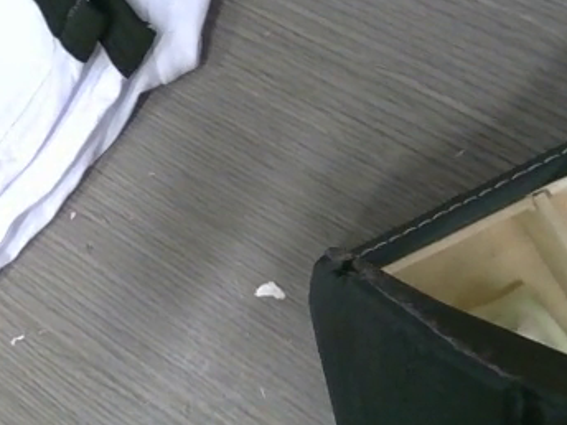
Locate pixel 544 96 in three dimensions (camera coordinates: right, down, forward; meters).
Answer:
(0.085, -0.039, 0.263)

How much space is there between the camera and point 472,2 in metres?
0.264

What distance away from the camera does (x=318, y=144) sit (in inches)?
10.61

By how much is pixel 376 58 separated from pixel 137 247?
0.371 ft

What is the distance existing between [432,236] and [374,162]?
0.056m

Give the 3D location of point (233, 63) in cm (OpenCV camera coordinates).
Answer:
(-1.9, -5.7, 27.1)

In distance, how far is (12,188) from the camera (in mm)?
266

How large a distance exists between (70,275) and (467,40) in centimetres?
17.1

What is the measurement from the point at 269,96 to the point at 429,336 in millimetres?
179

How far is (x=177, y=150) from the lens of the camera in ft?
0.899

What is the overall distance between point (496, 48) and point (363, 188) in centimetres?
6.5

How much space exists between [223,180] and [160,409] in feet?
0.302

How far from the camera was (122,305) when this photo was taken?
277 mm

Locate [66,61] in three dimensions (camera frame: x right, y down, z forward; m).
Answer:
(-0.082, -0.057, 0.259)

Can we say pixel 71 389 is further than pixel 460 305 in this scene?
Yes

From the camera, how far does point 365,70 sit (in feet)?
0.878

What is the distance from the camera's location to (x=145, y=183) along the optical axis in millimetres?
275

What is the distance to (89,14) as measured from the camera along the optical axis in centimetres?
24.6

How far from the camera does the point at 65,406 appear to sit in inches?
11.03

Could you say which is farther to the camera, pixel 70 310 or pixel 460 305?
pixel 70 310
